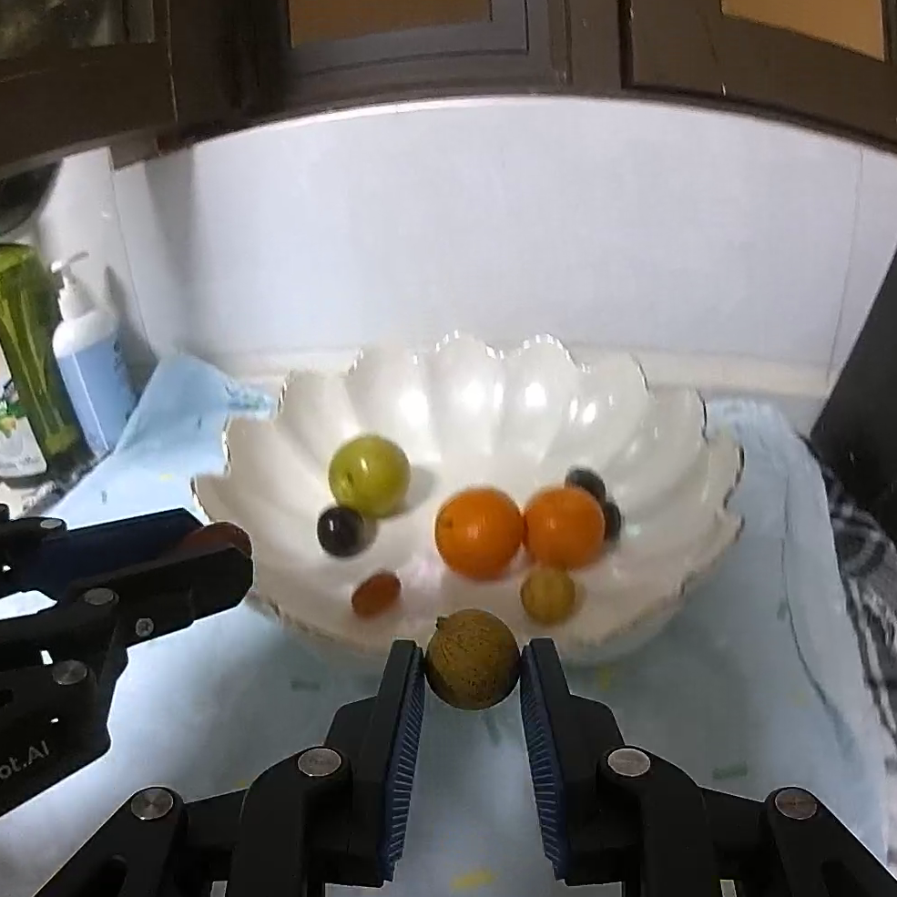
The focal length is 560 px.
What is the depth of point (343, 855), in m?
0.065
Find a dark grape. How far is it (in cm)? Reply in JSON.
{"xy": [339, 524], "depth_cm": 29.7}
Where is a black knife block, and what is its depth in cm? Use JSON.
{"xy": [896, 430], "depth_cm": 26.6}
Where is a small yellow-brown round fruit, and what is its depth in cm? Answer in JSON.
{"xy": [471, 664], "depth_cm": 11.5}
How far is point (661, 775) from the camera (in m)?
0.074
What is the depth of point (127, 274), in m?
0.395
